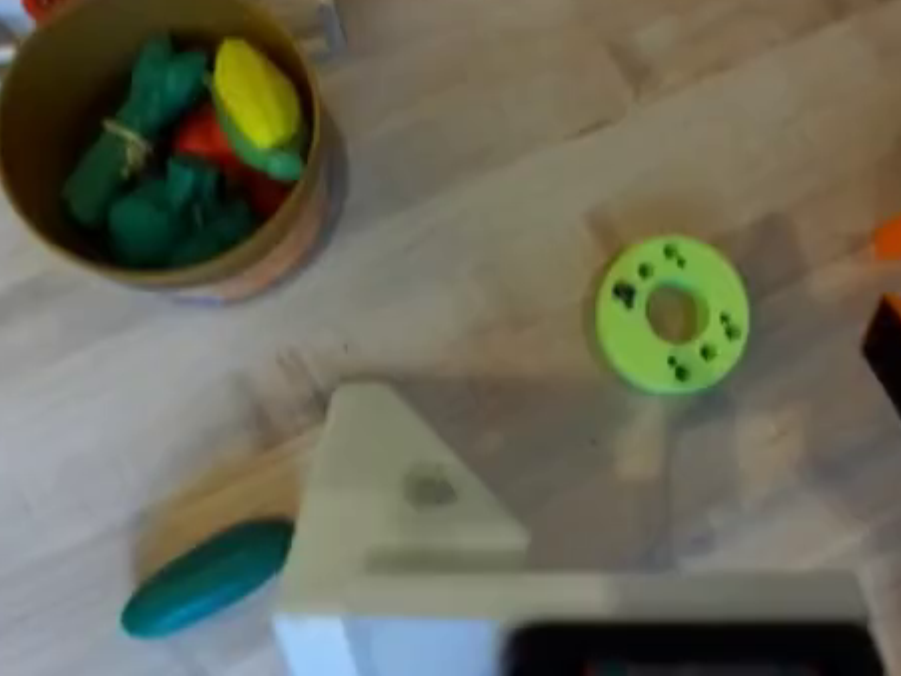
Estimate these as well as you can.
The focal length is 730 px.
Width of the lime-green disc at (666, 367) please. Tell me briefly. -> Probably around 8.8cm.
